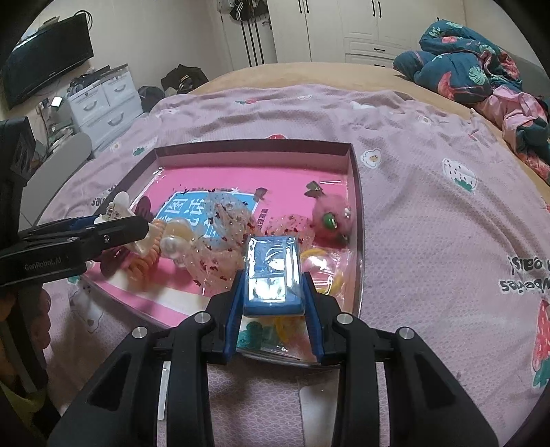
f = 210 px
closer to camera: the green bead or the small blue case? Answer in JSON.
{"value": "small blue case"}
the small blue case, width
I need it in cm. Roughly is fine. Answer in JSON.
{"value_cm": 3}
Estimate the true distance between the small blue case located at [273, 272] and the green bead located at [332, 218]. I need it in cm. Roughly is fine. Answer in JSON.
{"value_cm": 8}
